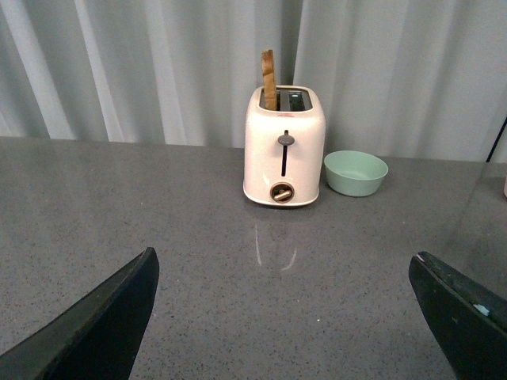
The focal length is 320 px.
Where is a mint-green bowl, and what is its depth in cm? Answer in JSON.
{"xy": [352, 166], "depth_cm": 66.7}
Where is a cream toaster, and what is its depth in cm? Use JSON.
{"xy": [283, 138], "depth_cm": 45.7}
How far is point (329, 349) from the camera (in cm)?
33.3
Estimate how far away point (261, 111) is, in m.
0.497
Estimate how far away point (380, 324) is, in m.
0.360
